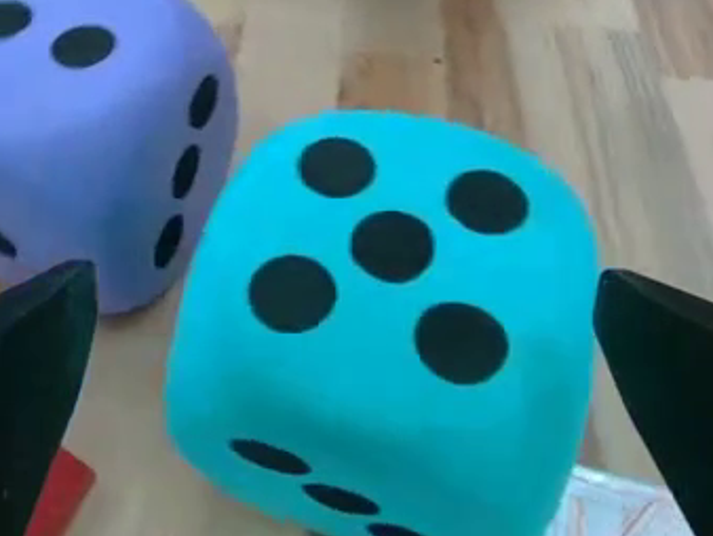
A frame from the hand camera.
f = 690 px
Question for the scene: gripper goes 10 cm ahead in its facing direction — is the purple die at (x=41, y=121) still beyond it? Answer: no
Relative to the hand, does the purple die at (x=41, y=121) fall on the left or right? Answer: From what I can see, left.
